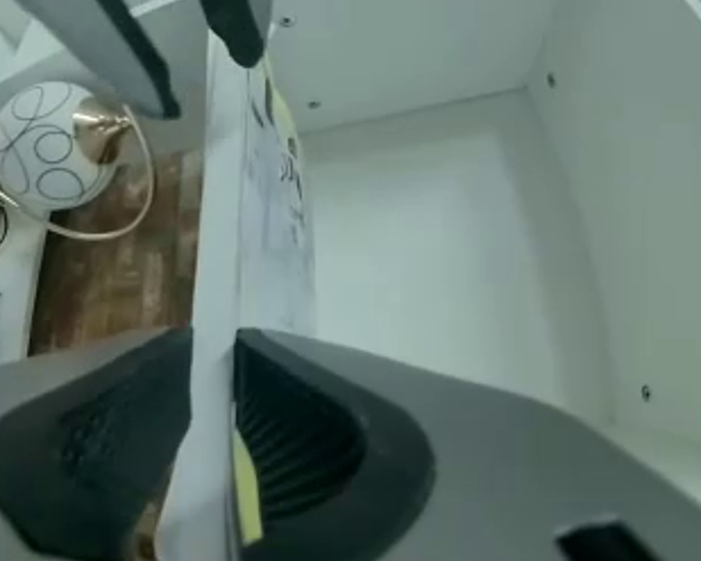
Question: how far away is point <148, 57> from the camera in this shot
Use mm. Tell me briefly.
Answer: Measured from the camera, point <148, 57> is 76 mm away.

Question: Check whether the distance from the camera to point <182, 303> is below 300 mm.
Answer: nope

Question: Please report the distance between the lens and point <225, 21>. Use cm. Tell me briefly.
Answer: The distance from the camera to point <225, 21> is 8.9 cm.

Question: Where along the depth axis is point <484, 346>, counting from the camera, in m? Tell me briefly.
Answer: The distance between the lens and point <484, 346> is 0.373 m.

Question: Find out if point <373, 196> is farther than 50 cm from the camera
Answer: nope

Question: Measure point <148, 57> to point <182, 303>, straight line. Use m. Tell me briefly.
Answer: The estimated distance from point <182, 303> to point <148, 57> is 0.425 m.

